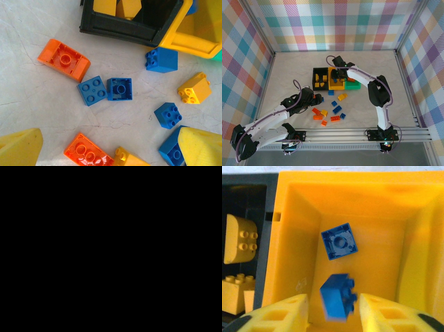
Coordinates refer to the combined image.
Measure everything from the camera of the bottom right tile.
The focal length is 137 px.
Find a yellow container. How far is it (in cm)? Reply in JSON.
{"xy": [295, 235], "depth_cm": 11.7}
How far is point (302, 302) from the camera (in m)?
0.08
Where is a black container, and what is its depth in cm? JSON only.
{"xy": [246, 187], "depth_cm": 11.7}
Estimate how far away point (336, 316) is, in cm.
12.1
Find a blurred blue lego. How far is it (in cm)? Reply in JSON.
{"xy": [338, 301], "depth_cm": 11.6}
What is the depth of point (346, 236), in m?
0.14
